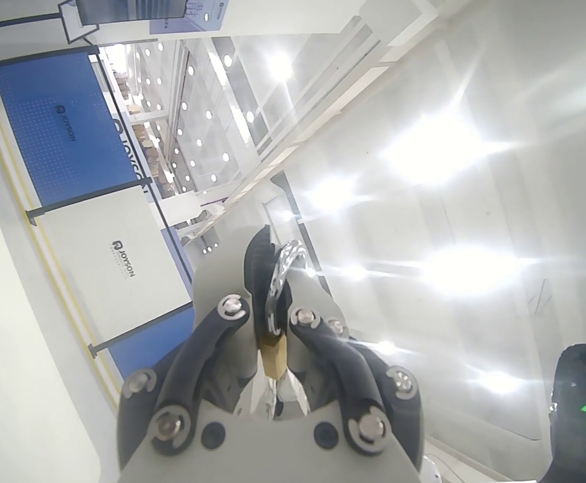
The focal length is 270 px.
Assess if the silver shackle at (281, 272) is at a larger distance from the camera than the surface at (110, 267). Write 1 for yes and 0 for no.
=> 0
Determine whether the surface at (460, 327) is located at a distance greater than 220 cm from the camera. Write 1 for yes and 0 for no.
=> 1
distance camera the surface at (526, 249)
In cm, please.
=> ~356.1 cm
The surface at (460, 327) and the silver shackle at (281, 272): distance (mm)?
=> ~5291 mm
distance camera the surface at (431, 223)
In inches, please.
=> ~167.2 in
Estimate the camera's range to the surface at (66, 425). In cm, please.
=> ~39.3 cm
